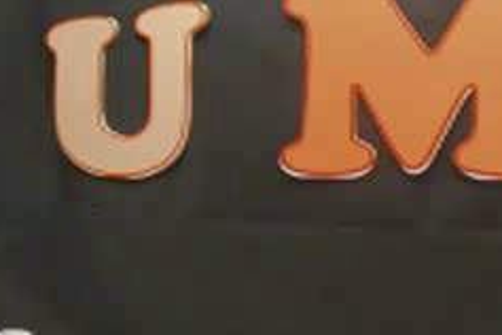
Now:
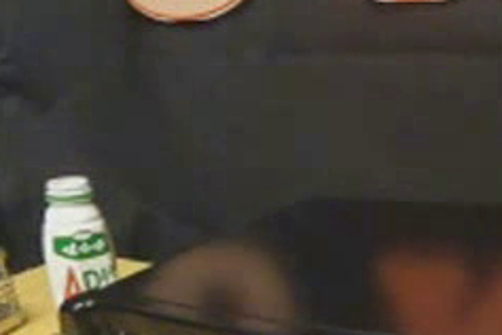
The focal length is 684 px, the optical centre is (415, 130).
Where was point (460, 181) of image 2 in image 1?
out of view
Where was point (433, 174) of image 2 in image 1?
[340, 333]
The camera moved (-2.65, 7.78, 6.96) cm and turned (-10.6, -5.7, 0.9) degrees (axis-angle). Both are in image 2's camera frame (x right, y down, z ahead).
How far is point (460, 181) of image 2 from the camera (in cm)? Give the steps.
In image 1: out of view, so can't triangulate
Depth by eye ≈ 79.6 cm
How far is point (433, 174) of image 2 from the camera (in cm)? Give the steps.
In image 1: (340, 333)
Lens distortion: too large to triangulate
Depth by eye ≈ 80.5 cm
